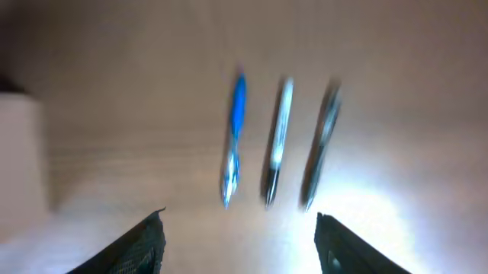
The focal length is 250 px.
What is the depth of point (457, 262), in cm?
33.2
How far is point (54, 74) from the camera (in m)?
0.28
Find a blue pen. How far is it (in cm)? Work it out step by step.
Location: (235, 137)
Edge pixels: (227, 207), (243, 74)
Span in the image = √((243 - 227)² + (207 - 74)²) = 134 px
Physical span ≈ 16.4 cm
Depth = focal length × physical span / span in the image = 250 × 16.4 / 134 = 30.6 cm
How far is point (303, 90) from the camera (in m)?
0.30
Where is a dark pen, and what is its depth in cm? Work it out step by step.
Location: (322, 144)
Edge pixels: (305, 208), (336, 82)
Span in the image = √((336 - 305)² + (208 - 82)²) = 130 px
Physical span ≈ 16.3 cm
Depth = focal length × physical span / span in the image = 250 × 16.3 / 130 = 31.3 cm
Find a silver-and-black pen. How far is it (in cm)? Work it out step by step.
Location: (278, 141)
Edge pixels: (267, 206), (289, 78)
Span in the image = √((289 - 267)² + (206 - 78)²) = 130 px
Physical span ≈ 16.1 cm
Depth = focal length × physical span / span in the image = 250 × 16.1 / 130 = 31.0 cm
